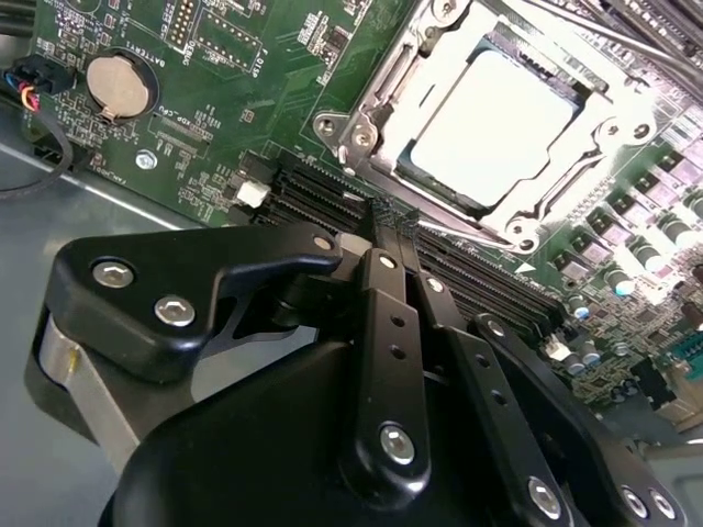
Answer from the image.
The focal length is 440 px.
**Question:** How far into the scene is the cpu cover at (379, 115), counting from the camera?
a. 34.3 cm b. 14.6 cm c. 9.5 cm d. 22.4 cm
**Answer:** b

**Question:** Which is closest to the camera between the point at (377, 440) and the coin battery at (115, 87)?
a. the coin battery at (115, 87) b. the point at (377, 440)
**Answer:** b

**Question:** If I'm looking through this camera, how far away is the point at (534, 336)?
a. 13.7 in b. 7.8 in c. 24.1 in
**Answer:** b

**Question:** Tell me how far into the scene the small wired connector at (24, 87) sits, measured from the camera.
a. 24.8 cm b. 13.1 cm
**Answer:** b

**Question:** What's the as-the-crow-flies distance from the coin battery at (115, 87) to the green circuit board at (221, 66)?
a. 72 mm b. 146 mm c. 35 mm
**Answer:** c

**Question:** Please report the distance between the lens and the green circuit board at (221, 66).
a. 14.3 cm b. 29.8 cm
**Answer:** a

